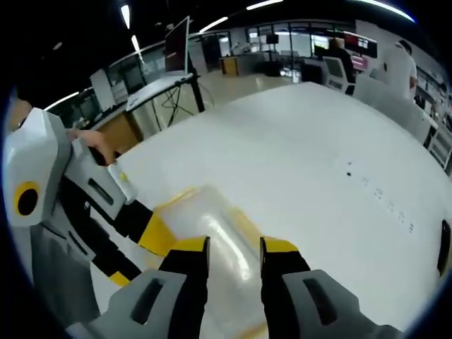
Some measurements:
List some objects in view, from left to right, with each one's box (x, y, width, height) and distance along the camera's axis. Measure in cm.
- wooden cabinet: [97, 112, 46, 42], 141.9 cm
- white desk: [126, 73, 68, 39], 45.9 cm
- wooden cabinet: [221, 56, 18, 20], 391.2 cm
- white office chair: [323, 56, 32, 37], 146.4 cm

